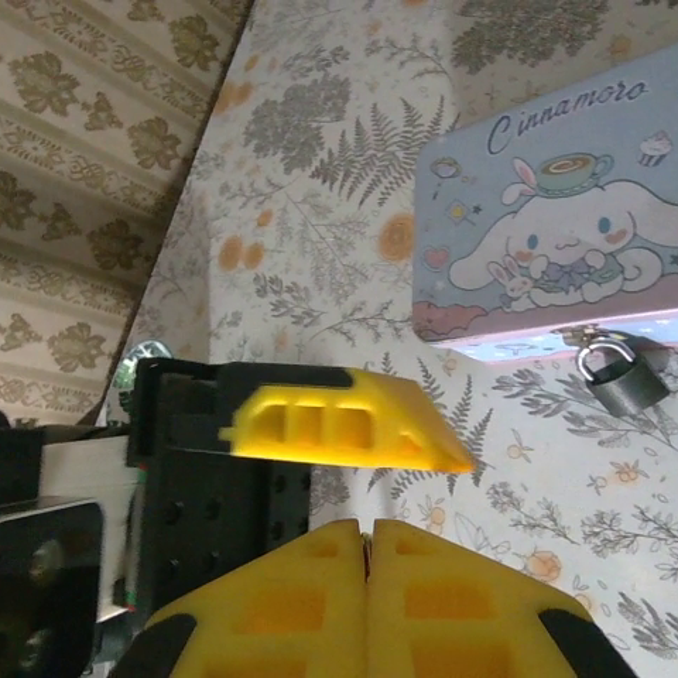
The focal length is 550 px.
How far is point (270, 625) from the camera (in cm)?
7.3
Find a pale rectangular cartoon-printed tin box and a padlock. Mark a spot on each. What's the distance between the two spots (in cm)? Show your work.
Pale rectangular cartoon-printed tin box: at (613, 205), depth ≈ 25.6 cm
Padlock: at (626, 384), depth ≈ 28.0 cm
Gap across the image ≈ 8.7 cm
Depth gap = 28.0 − 25.6 = 2.4 cm
Straight-line distance = √(gap across the image² + depth gap²) = √(8.7² + 2.4²) = 9.0 cm
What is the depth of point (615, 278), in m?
0.248
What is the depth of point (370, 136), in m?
0.483
